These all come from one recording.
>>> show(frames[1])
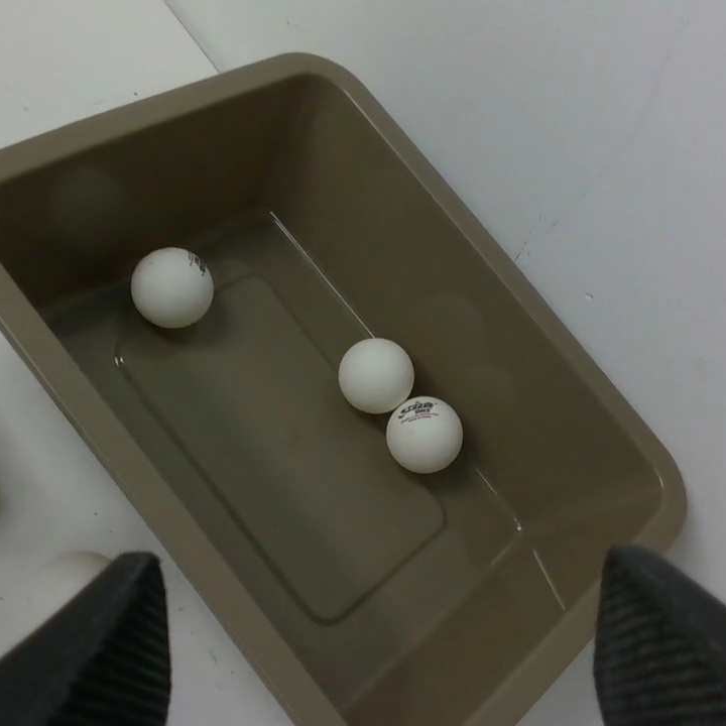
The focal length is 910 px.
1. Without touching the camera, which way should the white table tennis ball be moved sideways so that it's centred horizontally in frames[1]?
Right
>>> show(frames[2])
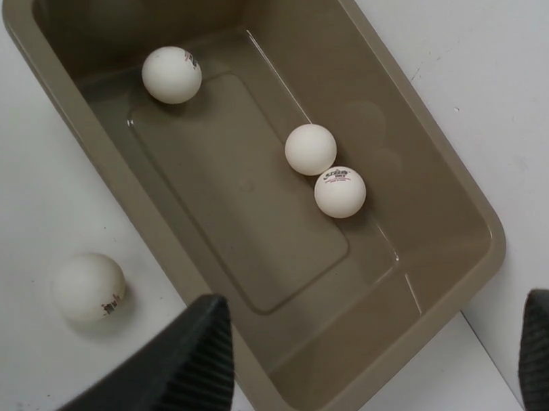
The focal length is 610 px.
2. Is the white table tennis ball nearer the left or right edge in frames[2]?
Left
